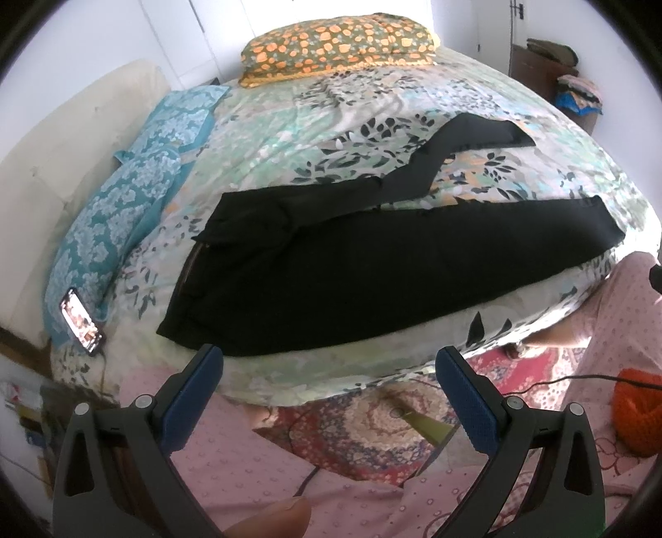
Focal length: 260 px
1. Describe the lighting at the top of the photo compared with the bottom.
brighter at the top
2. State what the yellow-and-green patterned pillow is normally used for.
It is normally used to support the head while resting or sleeping.
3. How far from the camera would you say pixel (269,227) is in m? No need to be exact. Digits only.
0.40
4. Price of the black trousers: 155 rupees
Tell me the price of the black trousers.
155 rupees
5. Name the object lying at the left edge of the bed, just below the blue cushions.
a smartphone
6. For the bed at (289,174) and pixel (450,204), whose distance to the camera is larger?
bed at (289,174)
